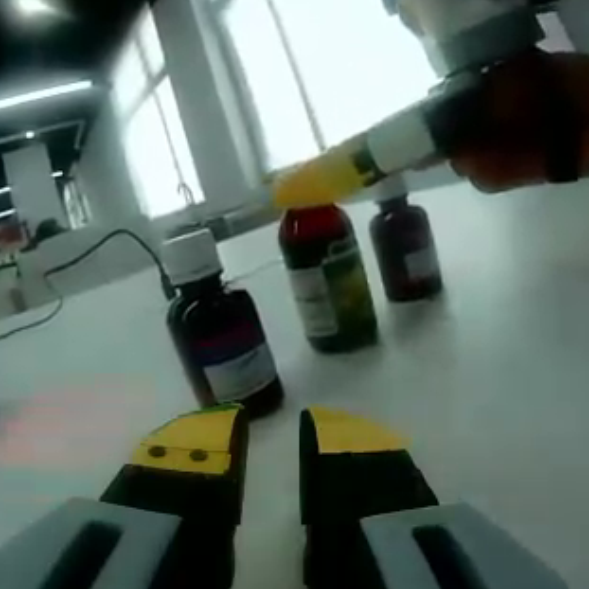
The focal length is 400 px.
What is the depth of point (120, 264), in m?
1.229
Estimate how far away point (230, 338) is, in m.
0.192
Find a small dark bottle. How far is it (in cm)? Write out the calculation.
Position in the image: (214, 322)
Endpoints: (175, 341), (256, 313)
Size in the image = sqrt((256 - 175)^2 + (341 - 313)^2) = 86 px
Physical size: about 4.3 cm
Distance = focal length * physical size / size in the image = 400 * 4.3 / 86 = 20.0 cm
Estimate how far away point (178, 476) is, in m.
0.084
